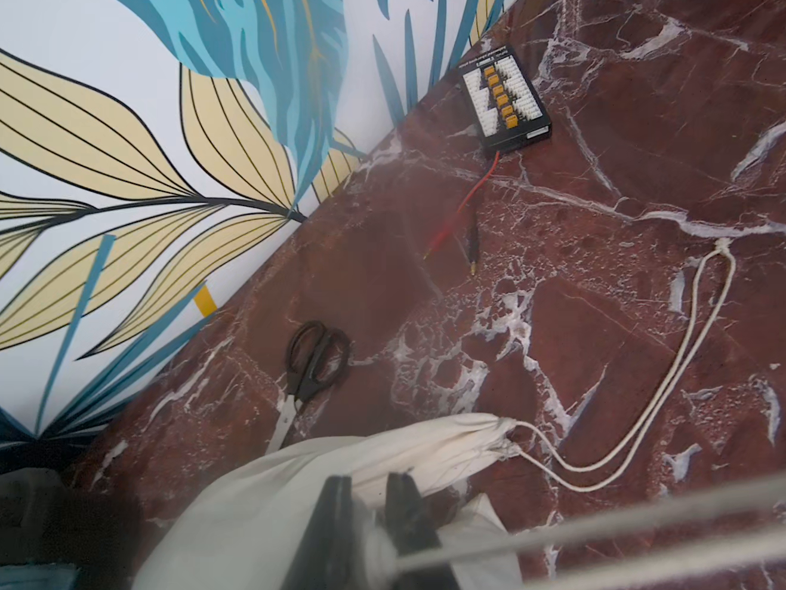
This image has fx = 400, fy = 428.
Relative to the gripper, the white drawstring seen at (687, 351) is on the right.
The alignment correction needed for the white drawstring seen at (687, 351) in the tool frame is 22.9 centimetres right and 9.3 centimetres down.
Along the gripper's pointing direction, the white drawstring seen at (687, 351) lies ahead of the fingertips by 16.7 centimetres.
